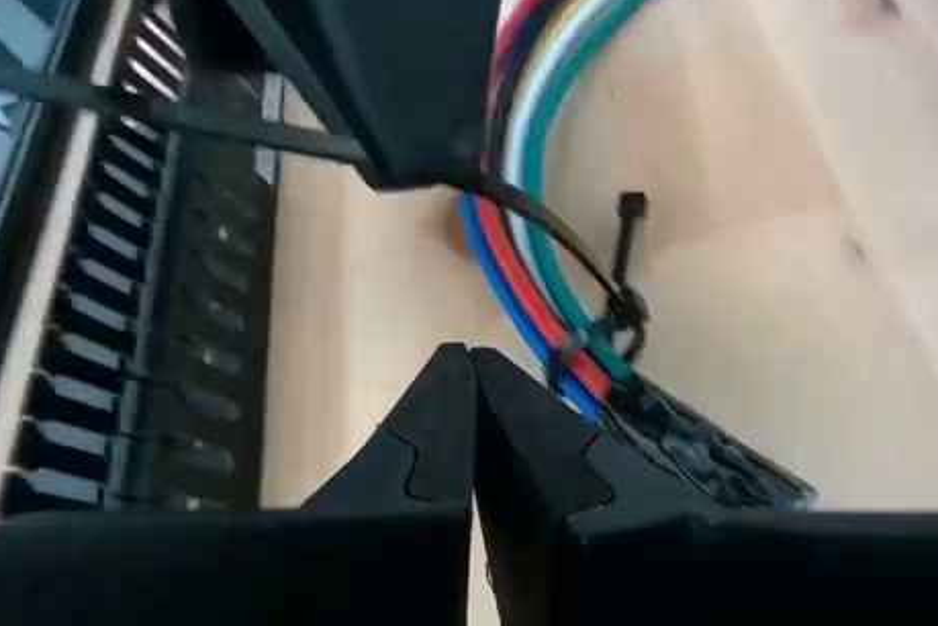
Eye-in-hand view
- gripper translation to the ziptie @ (579,258): right 2.9 centimetres, then up 0.1 centimetres, then forward 5.7 centimetres
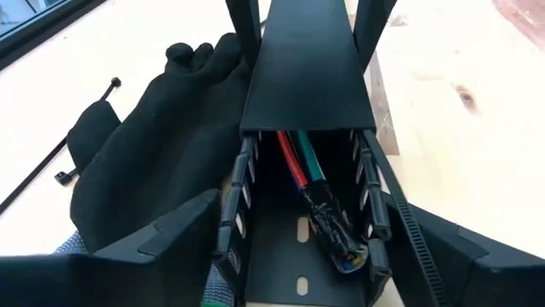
- gripper translation to the flat cover @ (303,69): right 0.4 centimetres, then up 4.9 centimetres, then forward 4.3 centimetres
